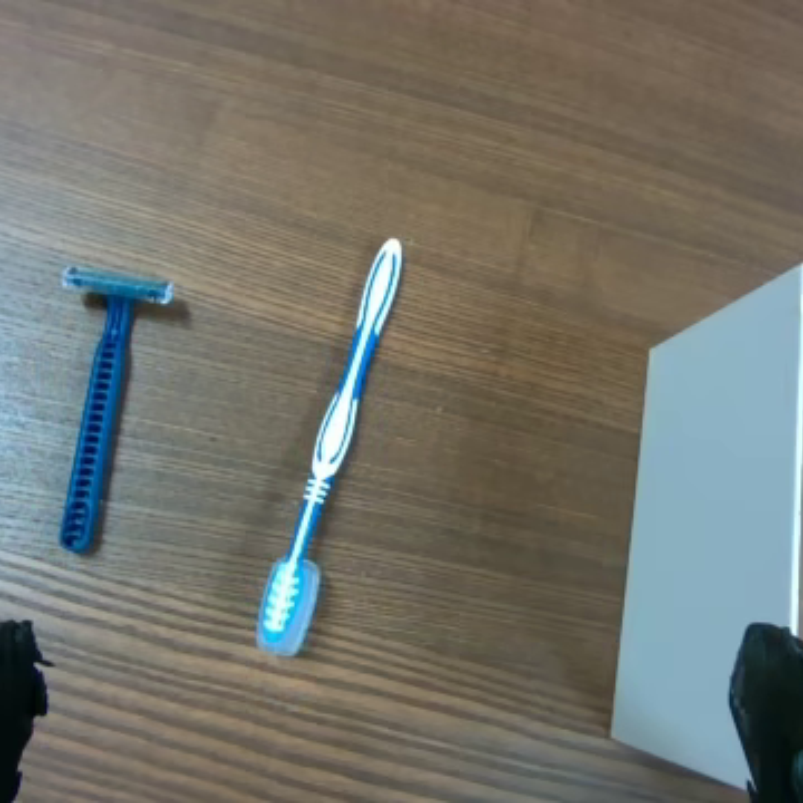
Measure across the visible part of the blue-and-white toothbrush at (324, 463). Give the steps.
Actual size ≈ 18.0 cm
Edge pixels: (276, 652), (379, 250)
Size in pixels = √((379 − 276)² + (652 − 250)²) = 415 px
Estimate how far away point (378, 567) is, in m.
0.305
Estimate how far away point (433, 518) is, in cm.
31.6
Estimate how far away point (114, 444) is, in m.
0.295
